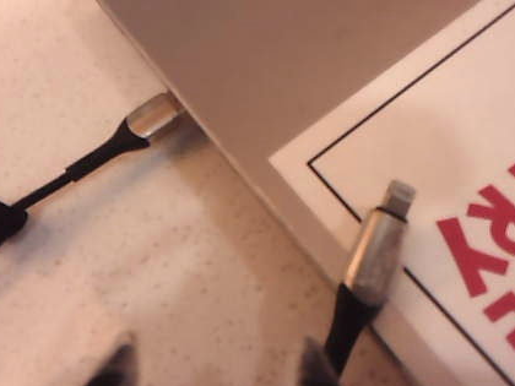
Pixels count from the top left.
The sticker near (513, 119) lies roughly 0.091 meters from the fingertips.
